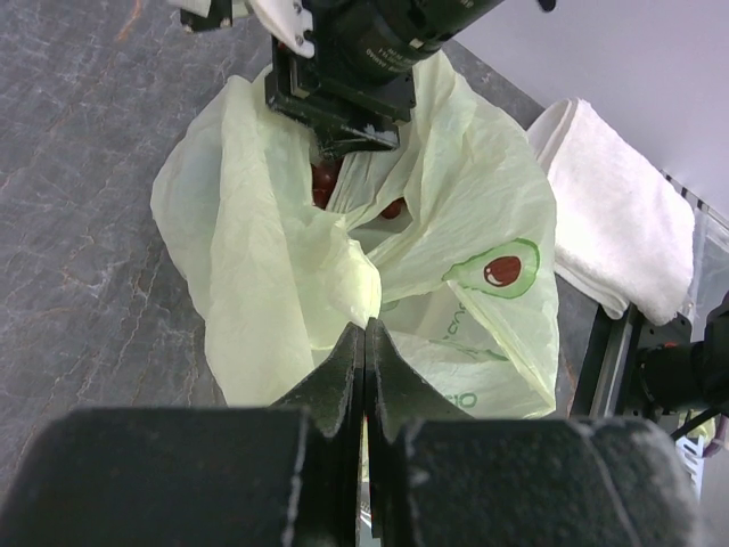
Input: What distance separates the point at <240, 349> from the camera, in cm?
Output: 19.8 centimetres, roughly.
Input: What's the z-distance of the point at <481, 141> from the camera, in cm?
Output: 30.8 centimetres, roughly.
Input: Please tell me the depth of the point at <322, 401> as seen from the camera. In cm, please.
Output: That's 8.3 centimetres.
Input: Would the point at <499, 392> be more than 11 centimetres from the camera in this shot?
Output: yes
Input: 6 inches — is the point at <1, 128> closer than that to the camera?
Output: no
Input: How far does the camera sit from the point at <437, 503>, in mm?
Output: Roughly 30 millimetres from the viewpoint.
